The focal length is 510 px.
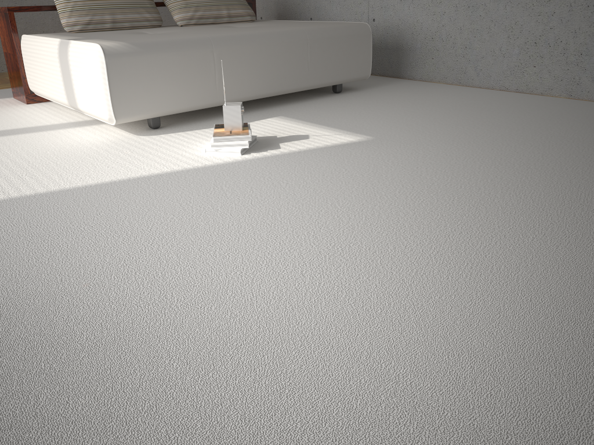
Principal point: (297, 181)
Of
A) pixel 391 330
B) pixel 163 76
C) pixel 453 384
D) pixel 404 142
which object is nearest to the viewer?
pixel 453 384

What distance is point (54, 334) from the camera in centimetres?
120

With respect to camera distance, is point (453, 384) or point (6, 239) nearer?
point (453, 384)

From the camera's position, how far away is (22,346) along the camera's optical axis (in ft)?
3.81

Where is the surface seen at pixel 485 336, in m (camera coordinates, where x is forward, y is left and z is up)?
(1.14, -0.42, -0.35)

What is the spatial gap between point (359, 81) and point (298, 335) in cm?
365

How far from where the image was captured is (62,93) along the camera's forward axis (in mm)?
3314

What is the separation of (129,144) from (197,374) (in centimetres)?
194

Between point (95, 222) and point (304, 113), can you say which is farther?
point (304, 113)

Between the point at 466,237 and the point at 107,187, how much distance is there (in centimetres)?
143

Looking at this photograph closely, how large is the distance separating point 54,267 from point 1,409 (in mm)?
574

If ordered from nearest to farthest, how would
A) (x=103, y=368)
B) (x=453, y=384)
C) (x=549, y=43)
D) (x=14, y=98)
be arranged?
(x=453, y=384), (x=103, y=368), (x=549, y=43), (x=14, y=98)

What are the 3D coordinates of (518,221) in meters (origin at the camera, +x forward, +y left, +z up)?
(1.71, -0.74, -0.13)

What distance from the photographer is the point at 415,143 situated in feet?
8.63

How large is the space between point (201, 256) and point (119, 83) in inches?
63.2

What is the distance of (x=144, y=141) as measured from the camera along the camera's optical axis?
2.83m

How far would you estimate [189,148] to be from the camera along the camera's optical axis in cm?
267

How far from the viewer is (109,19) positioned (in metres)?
3.88

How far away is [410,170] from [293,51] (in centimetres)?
163

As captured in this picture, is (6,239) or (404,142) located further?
(404,142)

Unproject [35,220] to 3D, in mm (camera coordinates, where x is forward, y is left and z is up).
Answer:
(1832, 934, -139)

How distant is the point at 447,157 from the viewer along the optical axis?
239 centimetres

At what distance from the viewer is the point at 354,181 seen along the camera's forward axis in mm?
2126
